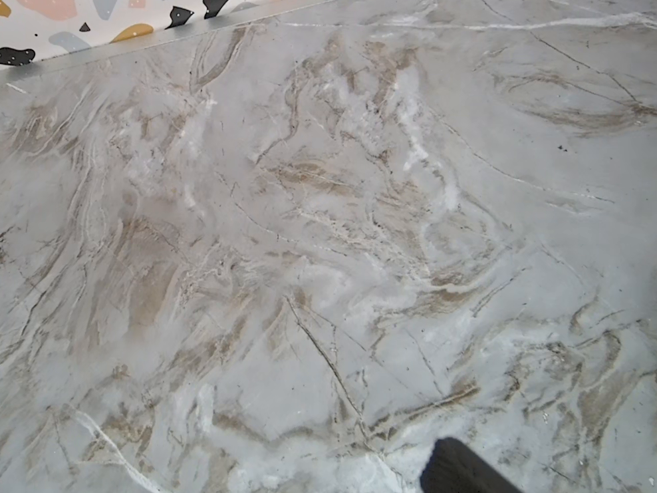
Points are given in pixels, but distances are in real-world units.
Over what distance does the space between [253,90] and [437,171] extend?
0.181m

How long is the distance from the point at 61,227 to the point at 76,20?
0.753ft

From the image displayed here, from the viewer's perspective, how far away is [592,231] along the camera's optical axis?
397 mm

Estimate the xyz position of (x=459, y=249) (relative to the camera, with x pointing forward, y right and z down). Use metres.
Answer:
(0.384, 0.094, 0.001)

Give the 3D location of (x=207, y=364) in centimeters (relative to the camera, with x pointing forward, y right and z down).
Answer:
(33.3, -9.2, 8.3)

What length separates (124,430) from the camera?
0.310 metres

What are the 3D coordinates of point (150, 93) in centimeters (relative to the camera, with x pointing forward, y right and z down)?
(42.0, -17.9, -14.5)

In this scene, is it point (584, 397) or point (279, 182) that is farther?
point (279, 182)

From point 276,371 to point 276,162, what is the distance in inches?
6.59

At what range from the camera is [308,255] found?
0.371 meters

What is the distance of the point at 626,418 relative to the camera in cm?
35.0

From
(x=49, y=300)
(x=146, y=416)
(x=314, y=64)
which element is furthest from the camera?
(x=314, y=64)

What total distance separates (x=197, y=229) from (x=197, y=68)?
0.170m

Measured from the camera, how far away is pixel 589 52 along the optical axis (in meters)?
0.463

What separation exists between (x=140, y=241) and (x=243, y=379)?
0.455 feet

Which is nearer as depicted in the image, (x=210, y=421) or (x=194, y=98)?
(x=210, y=421)

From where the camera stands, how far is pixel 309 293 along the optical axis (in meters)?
0.361

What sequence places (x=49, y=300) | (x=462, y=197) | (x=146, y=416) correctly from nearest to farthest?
(x=146, y=416) → (x=49, y=300) → (x=462, y=197)

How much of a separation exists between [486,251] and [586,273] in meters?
0.065

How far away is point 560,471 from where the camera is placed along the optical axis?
334 mm

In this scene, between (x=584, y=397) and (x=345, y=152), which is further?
(x=345, y=152)

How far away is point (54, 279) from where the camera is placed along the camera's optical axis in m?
0.343

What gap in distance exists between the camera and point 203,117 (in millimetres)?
413
